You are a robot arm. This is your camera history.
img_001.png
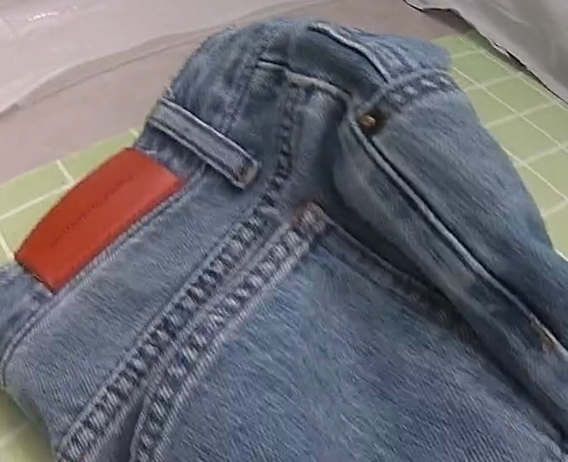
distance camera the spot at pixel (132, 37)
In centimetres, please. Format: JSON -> {"answer_cm": 42}
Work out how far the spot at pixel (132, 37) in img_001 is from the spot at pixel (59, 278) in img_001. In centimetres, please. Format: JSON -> {"answer_cm": 27}
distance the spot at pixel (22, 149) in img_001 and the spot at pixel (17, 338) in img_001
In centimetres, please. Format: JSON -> {"answer_cm": 17}
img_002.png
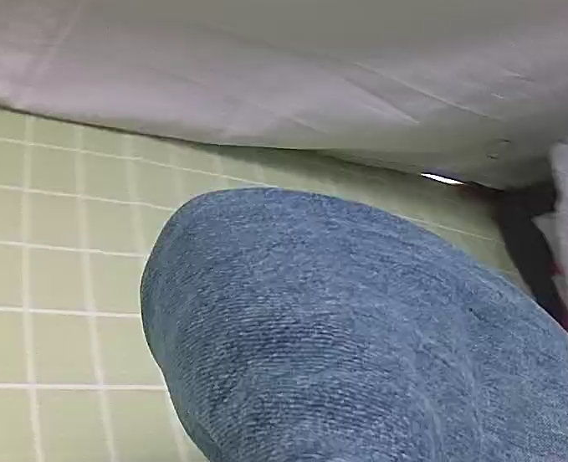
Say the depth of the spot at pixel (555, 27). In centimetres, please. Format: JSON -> {"answer_cm": 45}
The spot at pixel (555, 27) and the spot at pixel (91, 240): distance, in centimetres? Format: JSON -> {"answer_cm": 38}
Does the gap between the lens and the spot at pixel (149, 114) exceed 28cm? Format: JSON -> {"answer": true}
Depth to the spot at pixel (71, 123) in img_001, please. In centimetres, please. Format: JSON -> {"answer_cm": 36}
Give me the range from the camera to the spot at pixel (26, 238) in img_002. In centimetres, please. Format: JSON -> {"answer_cm": 35}
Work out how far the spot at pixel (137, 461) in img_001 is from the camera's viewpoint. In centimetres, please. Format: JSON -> {"answer_cm": 17}
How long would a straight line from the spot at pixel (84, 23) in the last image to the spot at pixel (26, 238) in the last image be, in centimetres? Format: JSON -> {"answer_cm": 16}
